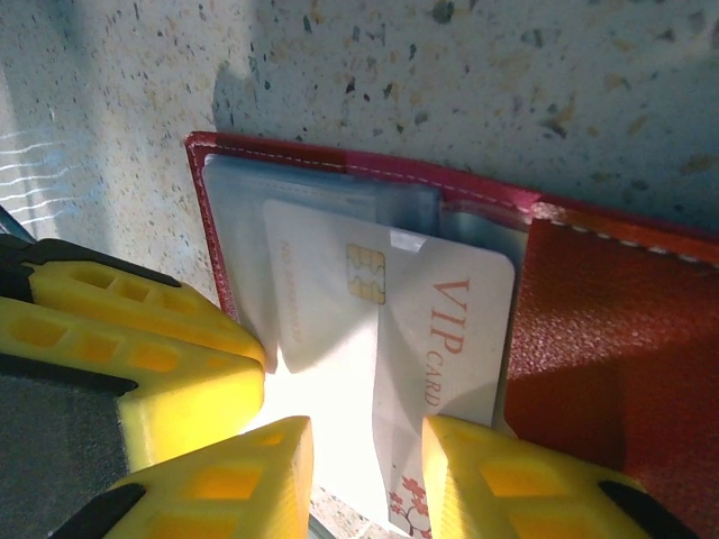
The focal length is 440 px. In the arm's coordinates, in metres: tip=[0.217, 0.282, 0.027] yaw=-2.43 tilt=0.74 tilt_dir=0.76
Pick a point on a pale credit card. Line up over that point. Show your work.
Pale credit card: pixel (371, 338)
Spot straight below the gripper: (394, 413)
Gap right in the image ~ -0.006 m
Gap up in the image ~ 0.018 m
Image right, in the arm's axes = (cos(yaw), sin(yaw)) = (cos(-2.43), sin(-2.43)) = (-0.757, -0.653)
Image up, in the arm's axes = (-sin(yaw), cos(yaw)) = (0.653, -0.757)
Move = gap right * image right + gap up * image up = -0.006 * (-0.757, -0.653) + 0.018 * (0.653, -0.757) = (0.016, -0.010) m
Goal = tip + move = (0.217, 0.282) + (0.016, -0.010) = (0.233, 0.272) m
Length of the move = sqrt(0.016**2 + (-0.010)**2) = 0.019 m
Lined up already (within 0.02 m)? 0.019 < 0.02, so yes
